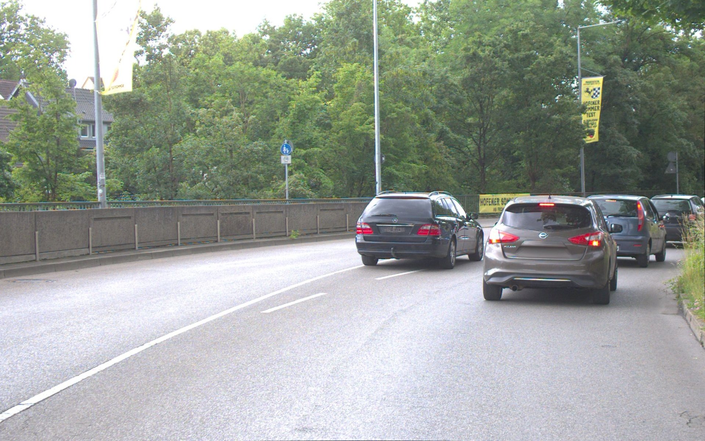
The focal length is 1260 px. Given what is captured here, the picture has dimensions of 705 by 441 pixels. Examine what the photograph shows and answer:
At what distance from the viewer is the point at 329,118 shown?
185 ft

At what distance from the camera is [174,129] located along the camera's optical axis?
150 feet

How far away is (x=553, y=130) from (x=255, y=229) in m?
37.6

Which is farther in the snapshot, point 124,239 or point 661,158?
point 661,158

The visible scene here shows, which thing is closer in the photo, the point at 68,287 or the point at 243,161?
the point at 68,287

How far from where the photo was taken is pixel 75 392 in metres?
9.51

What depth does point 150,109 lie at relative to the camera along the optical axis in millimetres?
45916

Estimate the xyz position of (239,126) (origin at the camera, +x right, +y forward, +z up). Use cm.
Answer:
(-428, 4875, 343)

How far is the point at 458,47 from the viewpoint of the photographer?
243 feet

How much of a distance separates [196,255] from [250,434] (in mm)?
19416

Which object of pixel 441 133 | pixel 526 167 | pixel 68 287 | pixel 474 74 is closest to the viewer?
pixel 68 287

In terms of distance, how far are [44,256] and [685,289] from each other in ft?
36.0

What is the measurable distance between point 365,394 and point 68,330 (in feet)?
16.4

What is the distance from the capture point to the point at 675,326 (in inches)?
600

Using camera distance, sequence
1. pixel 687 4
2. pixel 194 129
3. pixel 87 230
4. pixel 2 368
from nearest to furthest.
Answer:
1. pixel 2 368
2. pixel 687 4
3. pixel 87 230
4. pixel 194 129

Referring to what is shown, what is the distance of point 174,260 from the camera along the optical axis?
25.8 meters

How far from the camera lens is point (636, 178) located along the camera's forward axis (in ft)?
250

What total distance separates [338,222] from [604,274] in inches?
801

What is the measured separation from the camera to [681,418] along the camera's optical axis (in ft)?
29.9

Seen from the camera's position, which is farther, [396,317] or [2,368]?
[396,317]

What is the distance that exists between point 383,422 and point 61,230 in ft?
50.3

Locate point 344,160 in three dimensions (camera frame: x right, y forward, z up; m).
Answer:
(-0.23, 56.37, 2.46)

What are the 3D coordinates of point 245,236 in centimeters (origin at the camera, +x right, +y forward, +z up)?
(-260, 3142, -52)
